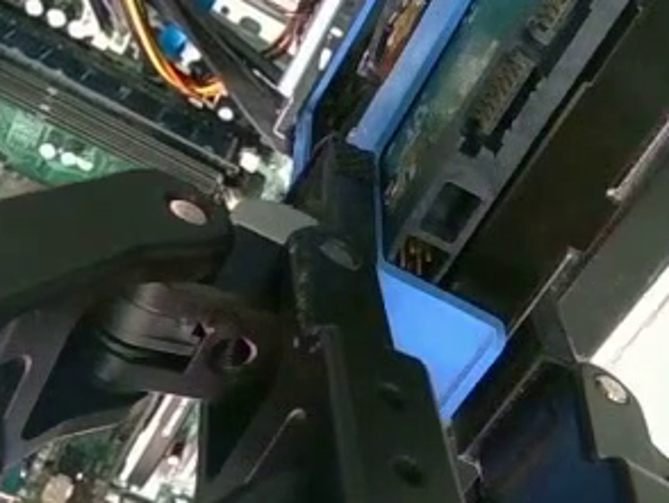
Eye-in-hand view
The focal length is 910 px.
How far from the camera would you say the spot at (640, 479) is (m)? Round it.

0.10

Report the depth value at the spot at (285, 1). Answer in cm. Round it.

32

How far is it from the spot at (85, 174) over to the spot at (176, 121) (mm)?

64

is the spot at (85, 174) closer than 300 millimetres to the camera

no

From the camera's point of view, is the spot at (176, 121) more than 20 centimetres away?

yes

